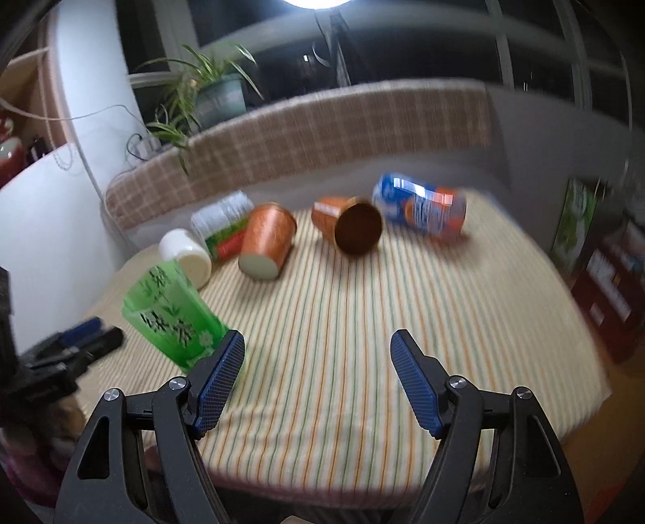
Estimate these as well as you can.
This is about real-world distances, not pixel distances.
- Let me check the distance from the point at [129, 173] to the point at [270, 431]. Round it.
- My estimate is 63 cm.
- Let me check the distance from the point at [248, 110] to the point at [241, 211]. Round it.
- My estimate is 36 cm.
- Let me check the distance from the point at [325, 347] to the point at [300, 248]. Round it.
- My estimate is 17 cm.
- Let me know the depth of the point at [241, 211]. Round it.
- I'd estimate 36 cm.
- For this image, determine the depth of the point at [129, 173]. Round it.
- I'd estimate 45 cm.
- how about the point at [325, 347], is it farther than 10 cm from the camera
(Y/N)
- Y
